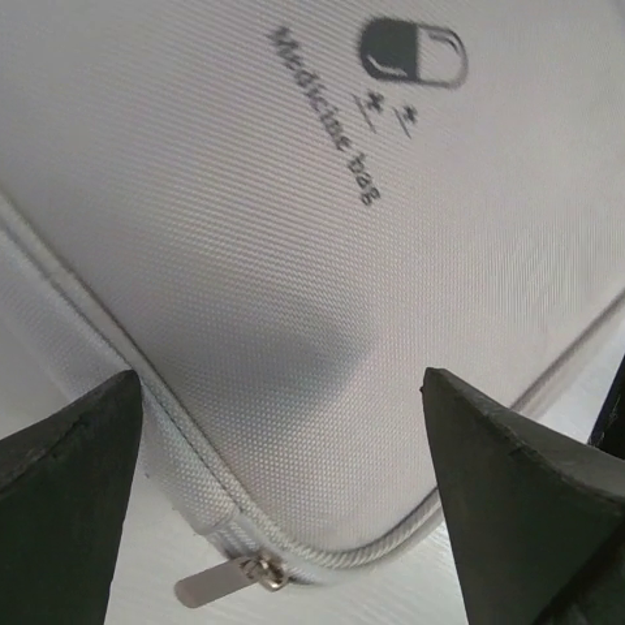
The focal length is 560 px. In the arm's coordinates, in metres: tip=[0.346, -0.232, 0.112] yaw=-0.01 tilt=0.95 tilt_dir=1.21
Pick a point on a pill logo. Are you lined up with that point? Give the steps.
Pill logo: pixel (412, 52)
Spot straight below the gripper: (271, 378)
Error right in the picture ≈ 0.045 m
Error up in the picture ≈ 0.097 m
Picture right, in the arm's axes = (cos(yaw), sin(yaw)) = (cos(-0.01), sin(-0.01)) = (1.000, -0.010)
Picture up, in the arm's axes = (-sin(yaw), cos(yaw)) = (0.010, 1.000)
Move = error right · picture right + error up · picture up = 0.045 · (1.000, -0.010) + 0.097 · (0.010, 1.000) = (0.046, 0.097) m
Target = tip + move = (0.346, -0.232) + (0.046, 0.097) = (0.392, -0.135) m
Distance to move = √(0.046² + 0.097²) = 0.107 m
Lined up (within 0.02 m)? 0.107 ≥ 0.02, so no
